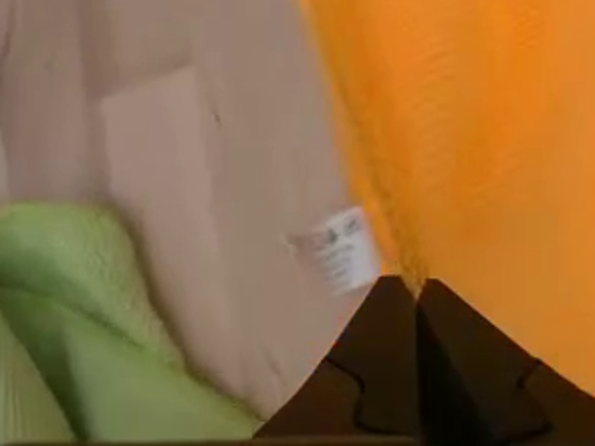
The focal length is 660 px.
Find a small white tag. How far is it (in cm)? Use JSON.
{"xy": [335, 245], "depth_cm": 18.2}
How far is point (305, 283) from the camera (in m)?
0.186
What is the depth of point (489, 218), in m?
0.160
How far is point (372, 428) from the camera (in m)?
0.060
